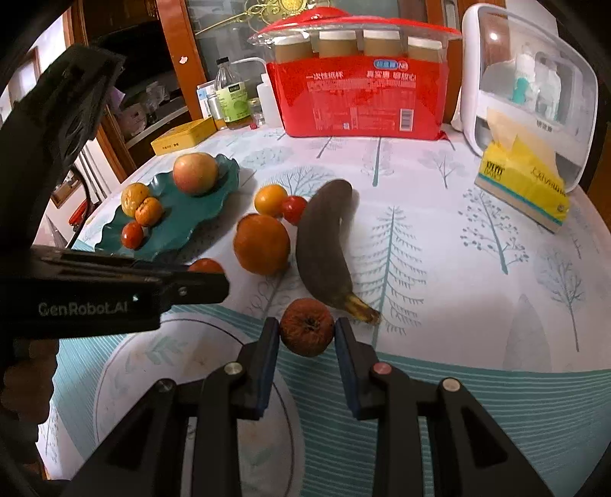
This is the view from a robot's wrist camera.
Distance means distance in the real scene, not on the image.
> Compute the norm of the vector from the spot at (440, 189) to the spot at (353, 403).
Approximately 25.9 centimeters.
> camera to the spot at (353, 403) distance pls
Approximately 6.8 centimeters.
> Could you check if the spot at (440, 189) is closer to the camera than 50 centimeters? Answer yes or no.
Yes.
